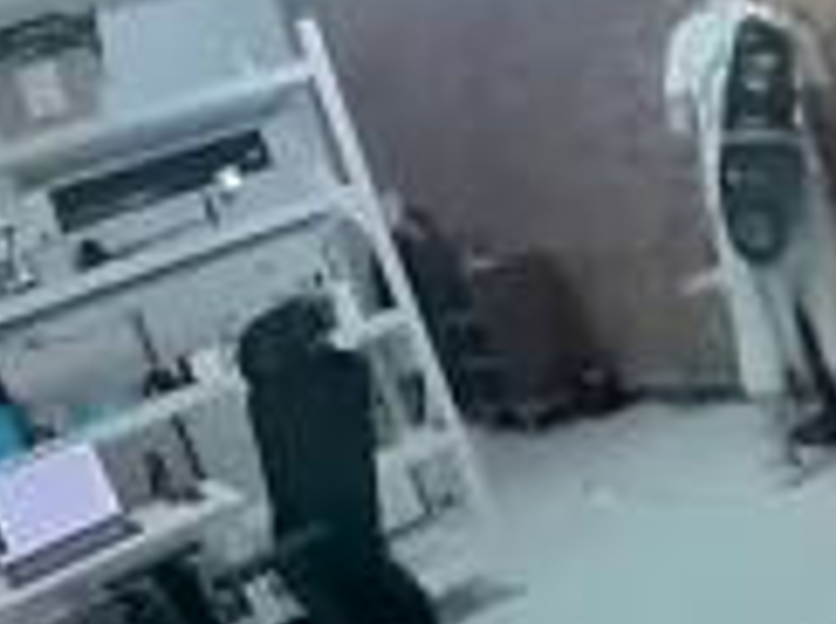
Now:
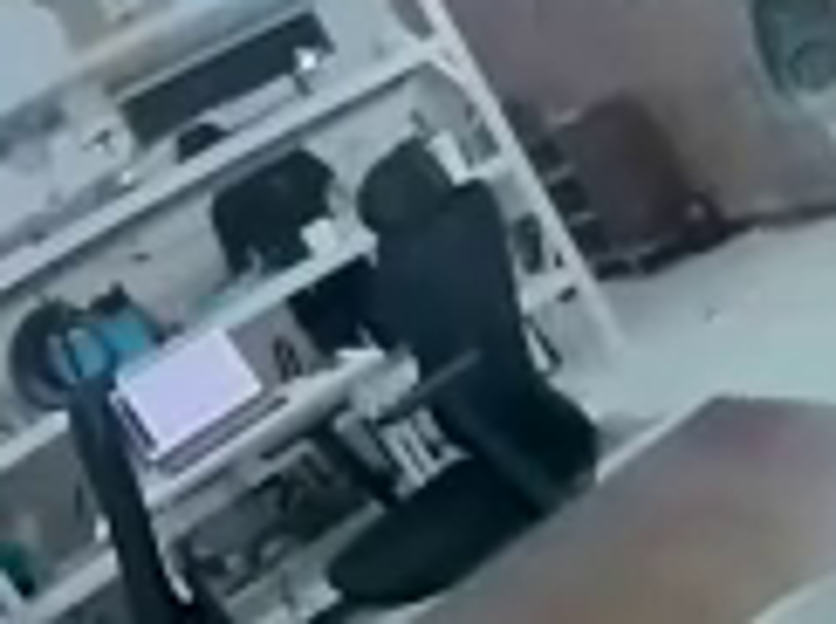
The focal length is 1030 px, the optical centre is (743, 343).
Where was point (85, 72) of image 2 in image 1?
[2, 165]
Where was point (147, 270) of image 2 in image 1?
[38, 358]
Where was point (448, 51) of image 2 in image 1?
[361, 200]
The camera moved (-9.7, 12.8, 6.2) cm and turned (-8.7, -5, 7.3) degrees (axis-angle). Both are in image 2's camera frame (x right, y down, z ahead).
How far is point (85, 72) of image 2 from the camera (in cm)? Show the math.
Match in image 1: (2, 165)
Lens distortion: too large to triangulate
Estimated depth ≈ 257.6 cm
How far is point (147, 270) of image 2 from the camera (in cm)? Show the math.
Match in image 1: (38, 358)
Lens distortion: too large to triangulate
Estimated depth ≈ 384.4 cm
